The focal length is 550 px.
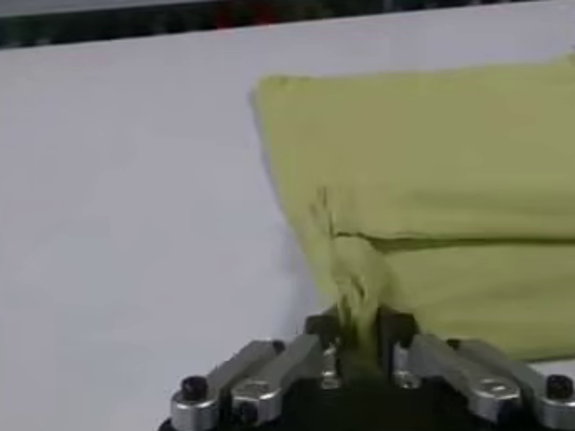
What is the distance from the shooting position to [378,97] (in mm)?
400

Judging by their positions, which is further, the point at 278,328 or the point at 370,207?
the point at 370,207

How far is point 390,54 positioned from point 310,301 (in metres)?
0.30

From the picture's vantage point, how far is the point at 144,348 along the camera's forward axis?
0.24 metres

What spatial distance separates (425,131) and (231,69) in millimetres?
185

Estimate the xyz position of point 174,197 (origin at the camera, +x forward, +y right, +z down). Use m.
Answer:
(0.323, -0.065, -0.010)

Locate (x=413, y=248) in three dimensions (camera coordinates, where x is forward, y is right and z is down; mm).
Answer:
(271, 63, 16)

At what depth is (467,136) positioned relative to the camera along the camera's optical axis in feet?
1.16

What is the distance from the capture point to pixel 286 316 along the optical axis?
0.25m

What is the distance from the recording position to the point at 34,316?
25.6 centimetres

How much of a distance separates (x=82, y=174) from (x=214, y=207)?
0.314 ft

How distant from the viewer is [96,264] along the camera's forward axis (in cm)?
28.2

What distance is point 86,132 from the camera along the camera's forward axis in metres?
0.39

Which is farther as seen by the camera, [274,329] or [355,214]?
[355,214]

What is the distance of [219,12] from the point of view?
112.5 centimetres

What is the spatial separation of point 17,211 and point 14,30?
98.6 centimetres

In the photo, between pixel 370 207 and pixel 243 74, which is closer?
pixel 370 207

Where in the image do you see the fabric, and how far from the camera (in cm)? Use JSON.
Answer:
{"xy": [542, 199], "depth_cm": 28.7}
